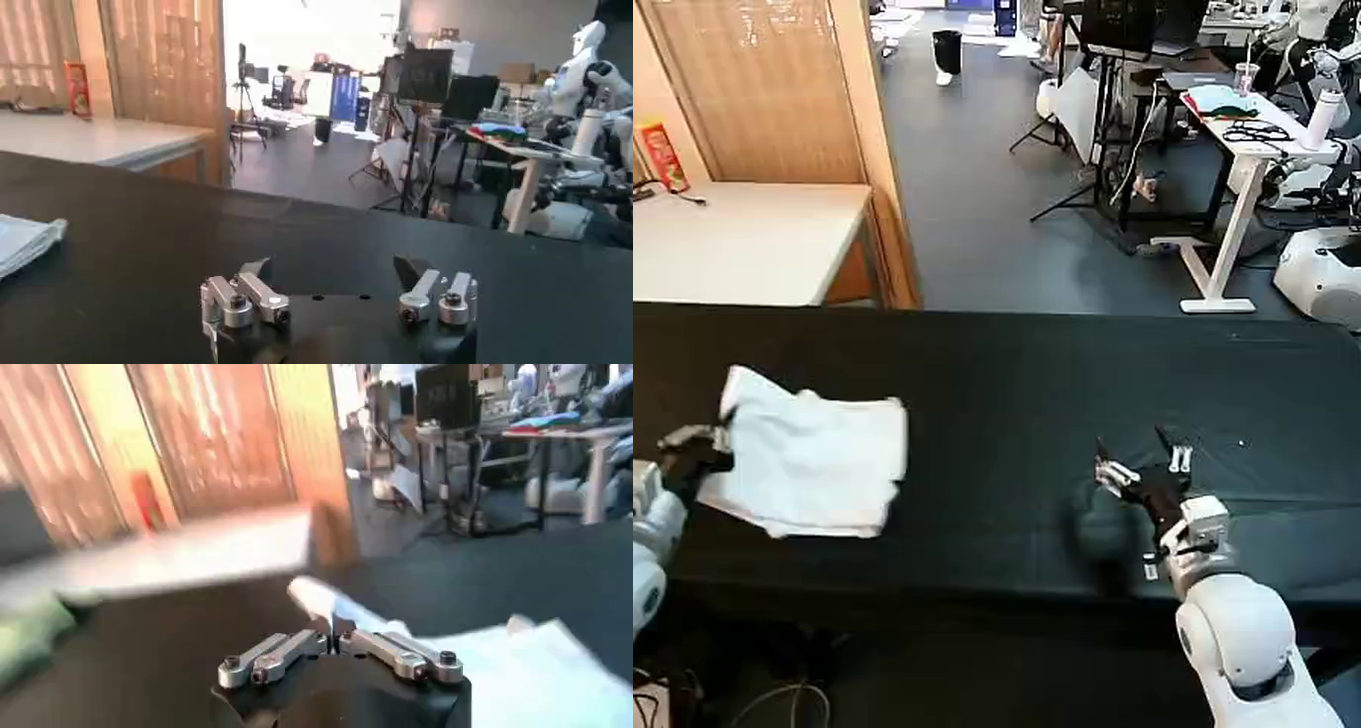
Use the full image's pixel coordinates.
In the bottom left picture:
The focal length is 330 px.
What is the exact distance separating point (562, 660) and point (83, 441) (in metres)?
1.68

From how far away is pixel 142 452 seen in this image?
4.371 feet

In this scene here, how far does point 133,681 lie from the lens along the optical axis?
435 mm

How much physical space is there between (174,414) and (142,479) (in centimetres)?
29.4

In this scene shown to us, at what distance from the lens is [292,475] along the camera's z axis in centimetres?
131.9

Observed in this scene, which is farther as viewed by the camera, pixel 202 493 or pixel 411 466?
pixel 411 466

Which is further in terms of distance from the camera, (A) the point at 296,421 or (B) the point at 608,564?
(A) the point at 296,421

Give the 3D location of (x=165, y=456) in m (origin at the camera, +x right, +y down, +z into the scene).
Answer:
(-0.624, -0.386, 1.339)

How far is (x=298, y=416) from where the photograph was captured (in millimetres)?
1144

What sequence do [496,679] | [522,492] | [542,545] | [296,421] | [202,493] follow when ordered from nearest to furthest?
[496,679] < [542,545] < [296,421] < [202,493] < [522,492]

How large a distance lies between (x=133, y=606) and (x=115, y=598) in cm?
9.1

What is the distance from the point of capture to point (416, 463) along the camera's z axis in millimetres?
3842

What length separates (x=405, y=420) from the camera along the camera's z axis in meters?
3.04

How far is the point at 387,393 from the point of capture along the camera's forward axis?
2.96 metres

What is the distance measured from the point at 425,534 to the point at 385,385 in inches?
55.53

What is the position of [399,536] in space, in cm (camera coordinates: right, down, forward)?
(75.0, -12.2, 294.9)

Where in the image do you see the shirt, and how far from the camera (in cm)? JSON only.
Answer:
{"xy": [534, 672], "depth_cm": 32.6}

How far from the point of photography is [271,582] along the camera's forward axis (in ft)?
2.06
